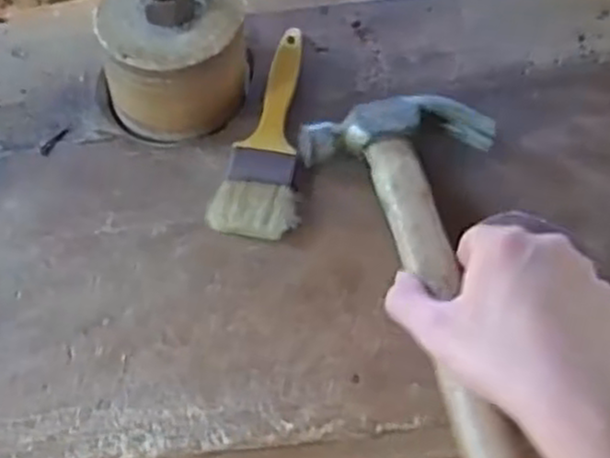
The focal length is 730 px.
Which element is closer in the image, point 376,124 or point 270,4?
point 376,124

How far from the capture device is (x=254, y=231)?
1.611 ft

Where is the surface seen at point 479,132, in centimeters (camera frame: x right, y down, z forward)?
(11.1, -6.1, 52.1)

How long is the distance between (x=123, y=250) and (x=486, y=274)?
0.232 m

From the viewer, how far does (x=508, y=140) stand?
0.545 m

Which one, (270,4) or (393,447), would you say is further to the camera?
(270,4)

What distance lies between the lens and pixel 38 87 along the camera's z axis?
0.556m

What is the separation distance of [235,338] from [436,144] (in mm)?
191

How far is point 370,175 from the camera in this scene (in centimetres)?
50.9

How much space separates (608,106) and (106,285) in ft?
1.208

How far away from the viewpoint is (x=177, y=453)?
426 millimetres

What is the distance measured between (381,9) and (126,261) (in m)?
0.286

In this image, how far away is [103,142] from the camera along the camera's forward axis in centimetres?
53.8

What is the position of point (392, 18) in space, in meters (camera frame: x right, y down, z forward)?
(0.063, -0.159, 0.603)

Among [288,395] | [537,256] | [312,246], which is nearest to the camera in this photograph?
[537,256]

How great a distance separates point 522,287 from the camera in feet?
1.286

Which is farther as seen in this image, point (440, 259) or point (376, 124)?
point (376, 124)

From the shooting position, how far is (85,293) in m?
0.471

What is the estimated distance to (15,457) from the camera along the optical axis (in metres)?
0.412

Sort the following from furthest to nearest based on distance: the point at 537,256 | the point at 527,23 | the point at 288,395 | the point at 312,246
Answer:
the point at 527,23
the point at 312,246
the point at 288,395
the point at 537,256

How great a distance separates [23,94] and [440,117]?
308 mm

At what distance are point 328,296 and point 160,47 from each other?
0.642ft

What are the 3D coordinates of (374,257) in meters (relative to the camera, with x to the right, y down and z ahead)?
(0.043, 0.020, 0.491)
